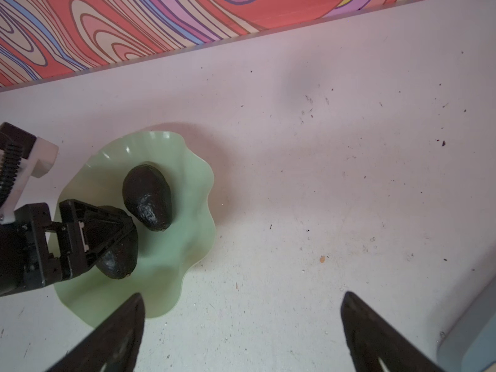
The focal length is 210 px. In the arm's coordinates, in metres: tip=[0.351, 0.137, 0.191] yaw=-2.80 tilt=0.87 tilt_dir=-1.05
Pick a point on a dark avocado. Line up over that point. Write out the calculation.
Dark avocado: at (116, 264)
Going straight down, the gripper lands at: (269, 285)
Gap right in the image ≈ -0.177 m
Gap up in the image ≈ 0.025 m
Image right, in the arm's axes = (cos(yaw), sin(yaw)) = (cos(-2.80), sin(-2.80)) = (-0.942, -0.335)
Image up, in the arm's axes = (-sin(yaw), cos(yaw)) = (0.335, -0.942)
Move = gap right × image right + gap up × image up = -0.177 × (-0.942, -0.335) + 0.025 × (0.335, -0.942) = (0.175, 0.036) m
Goal = tip + move = (0.351, 0.137) + (0.175, 0.036) = (0.526, 0.173) m
Distance to move = √(0.175² + 0.036²) = 0.179 m
Lined up already (within 0.02 m)? 0.179 ≥ 0.02, so no
